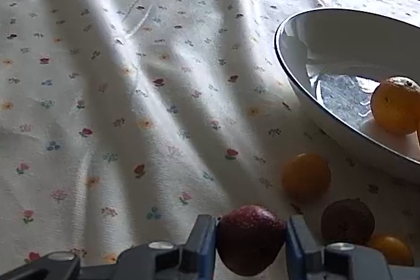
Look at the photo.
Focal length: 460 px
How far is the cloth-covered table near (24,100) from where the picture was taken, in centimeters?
24.8

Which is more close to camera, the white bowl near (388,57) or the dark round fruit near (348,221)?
dark round fruit

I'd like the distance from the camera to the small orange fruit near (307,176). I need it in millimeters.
229

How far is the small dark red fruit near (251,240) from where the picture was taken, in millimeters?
135

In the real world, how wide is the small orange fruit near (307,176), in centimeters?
2.7

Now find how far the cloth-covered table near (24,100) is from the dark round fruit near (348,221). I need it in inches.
7.6

